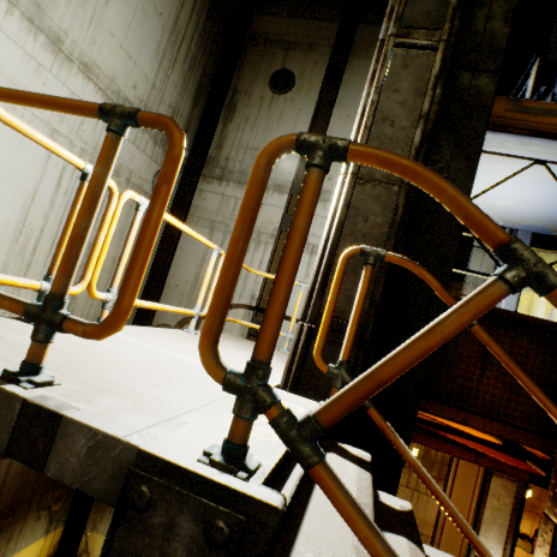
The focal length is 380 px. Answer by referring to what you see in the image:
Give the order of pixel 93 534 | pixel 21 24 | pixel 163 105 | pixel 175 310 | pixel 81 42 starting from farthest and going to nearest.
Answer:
pixel 93 534 > pixel 163 105 > pixel 81 42 > pixel 21 24 > pixel 175 310

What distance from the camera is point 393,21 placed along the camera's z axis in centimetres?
386

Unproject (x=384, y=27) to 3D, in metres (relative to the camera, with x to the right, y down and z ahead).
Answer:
(1.10, -2.61, 3.95)

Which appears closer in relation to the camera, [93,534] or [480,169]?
[480,169]

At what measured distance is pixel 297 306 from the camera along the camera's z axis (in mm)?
7277

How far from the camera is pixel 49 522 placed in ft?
32.7

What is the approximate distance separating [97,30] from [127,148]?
239 centimetres

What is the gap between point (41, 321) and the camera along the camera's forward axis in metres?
1.70

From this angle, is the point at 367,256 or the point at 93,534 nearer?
the point at 367,256

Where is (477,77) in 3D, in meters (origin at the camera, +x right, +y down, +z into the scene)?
(2.06, -2.09, 3.95)

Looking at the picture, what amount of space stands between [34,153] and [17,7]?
2215 mm

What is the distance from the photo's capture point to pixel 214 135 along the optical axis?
38.7ft

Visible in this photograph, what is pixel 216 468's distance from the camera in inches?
54.4

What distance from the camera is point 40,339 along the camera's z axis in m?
1.69

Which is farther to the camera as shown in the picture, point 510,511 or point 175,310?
point 510,511

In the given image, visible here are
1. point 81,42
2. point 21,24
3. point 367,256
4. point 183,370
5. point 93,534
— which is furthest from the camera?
point 93,534

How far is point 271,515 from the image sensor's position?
1.25m

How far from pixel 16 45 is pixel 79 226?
6.54 meters

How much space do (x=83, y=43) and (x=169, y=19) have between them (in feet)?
9.73

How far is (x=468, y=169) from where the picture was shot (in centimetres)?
382

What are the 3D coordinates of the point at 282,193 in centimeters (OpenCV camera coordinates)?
(12, -244, 1101)

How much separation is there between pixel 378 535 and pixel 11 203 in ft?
25.5

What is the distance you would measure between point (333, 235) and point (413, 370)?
1.48 m
